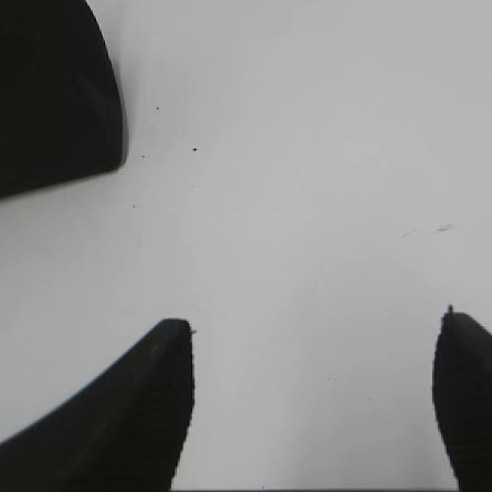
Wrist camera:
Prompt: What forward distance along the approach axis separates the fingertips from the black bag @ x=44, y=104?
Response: 30.4 cm from the fingertips.

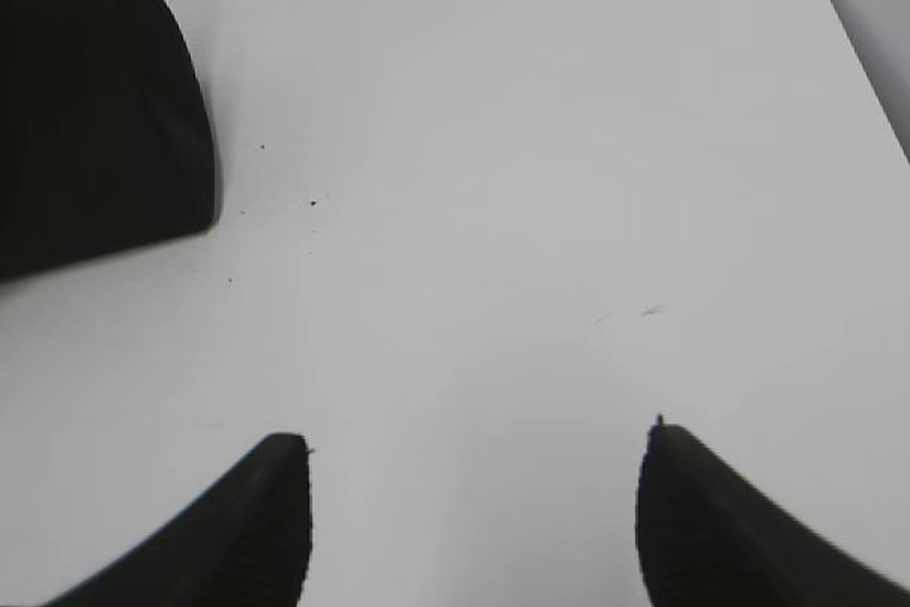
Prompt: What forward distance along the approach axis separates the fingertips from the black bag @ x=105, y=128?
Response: 30.2 cm from the fingertips.

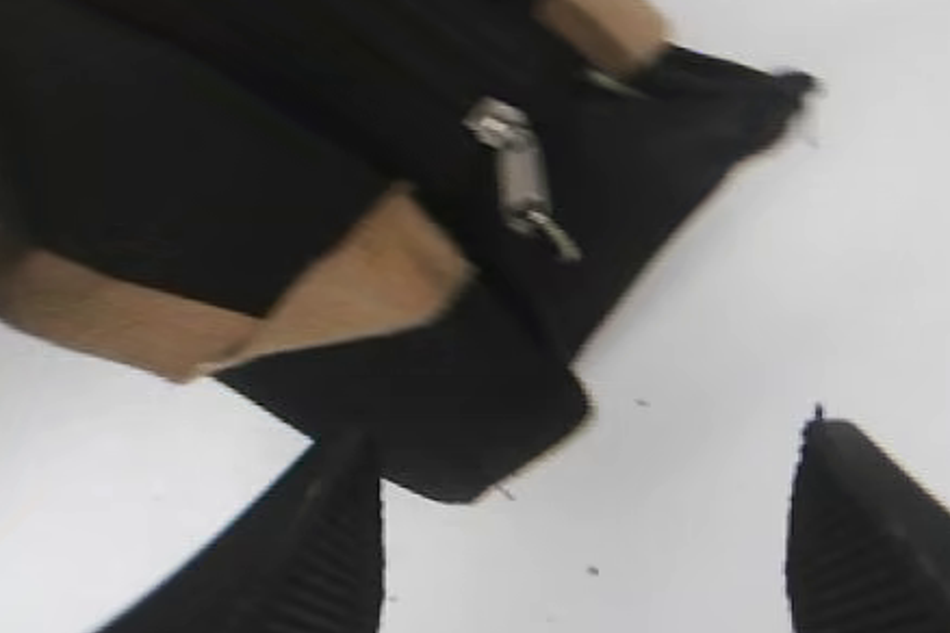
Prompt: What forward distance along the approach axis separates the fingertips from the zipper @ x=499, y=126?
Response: 23.3 cm from the fingertips.

